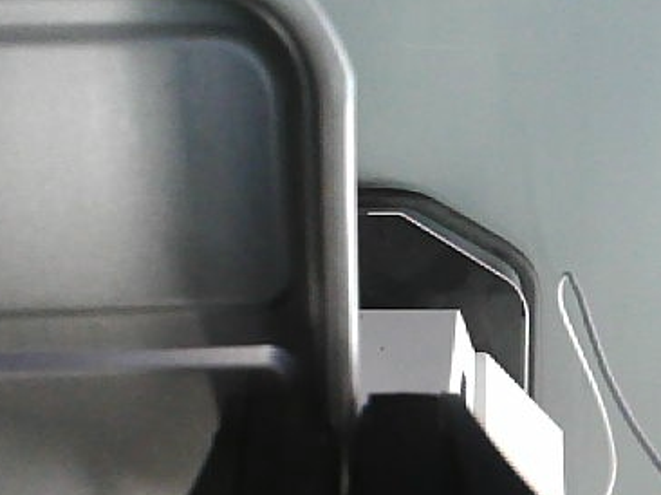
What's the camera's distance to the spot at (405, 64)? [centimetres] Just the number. 100.5
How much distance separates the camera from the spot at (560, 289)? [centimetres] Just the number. 120.7
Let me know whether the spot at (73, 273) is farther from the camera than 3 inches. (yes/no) yes
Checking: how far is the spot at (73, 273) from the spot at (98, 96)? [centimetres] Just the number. 2.9
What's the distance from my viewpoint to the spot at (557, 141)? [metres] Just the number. 0.933
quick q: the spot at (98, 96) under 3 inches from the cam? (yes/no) no
